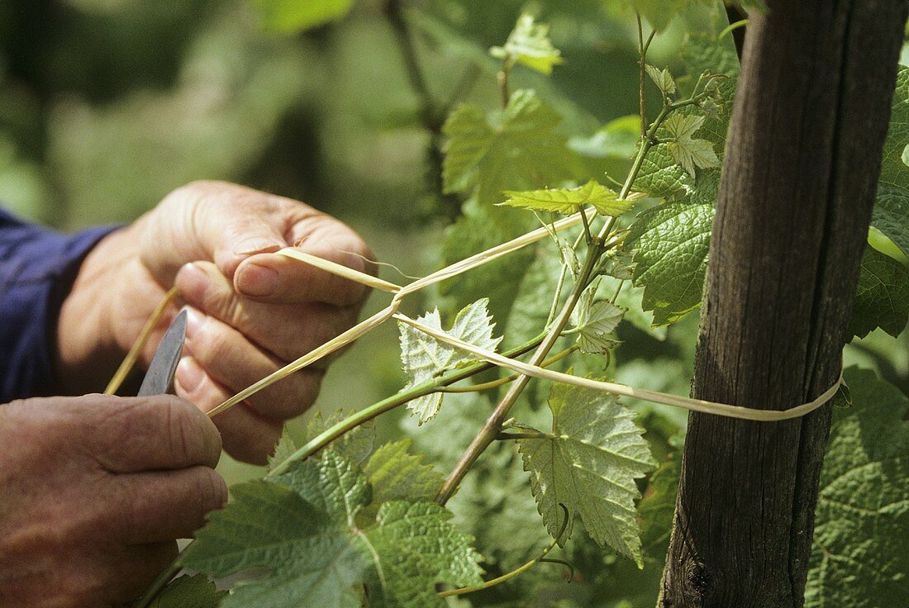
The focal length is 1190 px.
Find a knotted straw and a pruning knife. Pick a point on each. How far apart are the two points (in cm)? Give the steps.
Knotted straw: pixel (460, 343), depth ~ 45.1 cm
Pruning knife: pixel (165, 359), depth ~ 50.3 cm
Gap in the image plane ~ 12.4 cm
Depth gap = 50.3 - 45.1 = 5.2 cm
Distance = sqrt(gap in the image plane**2 + depth gap**2) = sqrt(12.4**2 + 5.2**2) = 13.4 cm
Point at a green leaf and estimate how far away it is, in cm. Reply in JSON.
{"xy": [589, 466], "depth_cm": 44.8}
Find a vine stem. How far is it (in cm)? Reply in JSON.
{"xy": [555, 327], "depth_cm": 45.2}
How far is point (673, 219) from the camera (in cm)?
45.2
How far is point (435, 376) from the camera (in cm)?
46.3
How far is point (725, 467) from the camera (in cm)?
41.8
